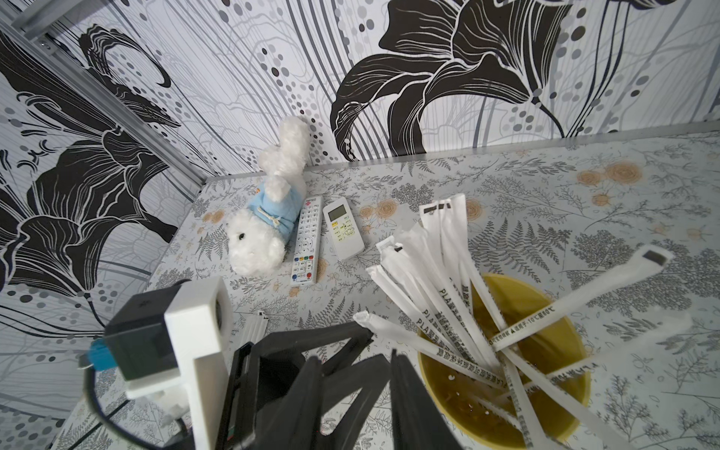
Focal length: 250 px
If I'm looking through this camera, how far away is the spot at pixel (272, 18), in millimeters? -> 404 millimeters from the camera.
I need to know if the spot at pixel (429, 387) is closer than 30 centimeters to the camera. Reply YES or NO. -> YES
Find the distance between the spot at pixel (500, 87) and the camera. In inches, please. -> Approximately 16.2 inches.
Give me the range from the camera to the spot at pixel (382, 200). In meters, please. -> It's 0.501 meters away.
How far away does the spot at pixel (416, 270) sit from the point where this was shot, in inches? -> About 7.6 inches.
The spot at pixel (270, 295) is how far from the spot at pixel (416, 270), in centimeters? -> Around 37.0 centimeters.
